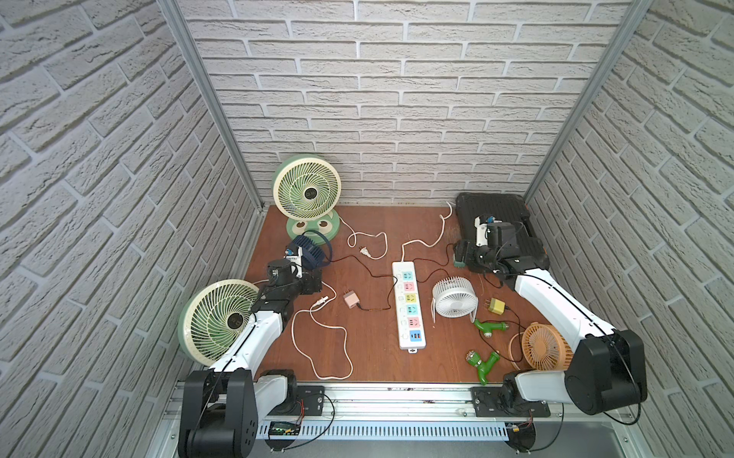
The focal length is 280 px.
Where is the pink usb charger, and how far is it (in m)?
(351, 297), 0.927 m
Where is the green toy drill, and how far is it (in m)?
(471, 359), 0.801 m
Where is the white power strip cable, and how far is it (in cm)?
(446, 218), 118.2 cm
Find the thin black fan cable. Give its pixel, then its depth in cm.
(343, 258), 102.0 cm
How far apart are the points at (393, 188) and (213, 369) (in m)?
0.92
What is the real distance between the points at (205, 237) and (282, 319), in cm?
47.0
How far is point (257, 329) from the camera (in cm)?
54.0
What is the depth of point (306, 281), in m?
0.79
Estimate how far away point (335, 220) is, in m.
1.15
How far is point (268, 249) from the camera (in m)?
1.08
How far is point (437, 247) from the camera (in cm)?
110.6
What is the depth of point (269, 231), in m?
1.14
